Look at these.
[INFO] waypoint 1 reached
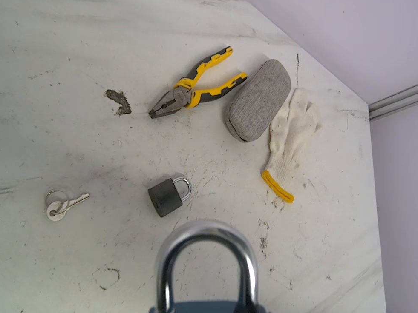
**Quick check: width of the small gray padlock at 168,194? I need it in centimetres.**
3.2 cm

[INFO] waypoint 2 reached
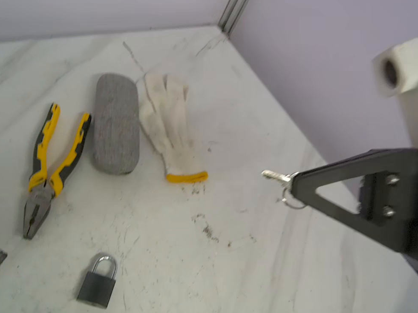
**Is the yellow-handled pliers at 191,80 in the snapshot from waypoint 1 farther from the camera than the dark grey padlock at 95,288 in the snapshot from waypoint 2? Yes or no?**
yes

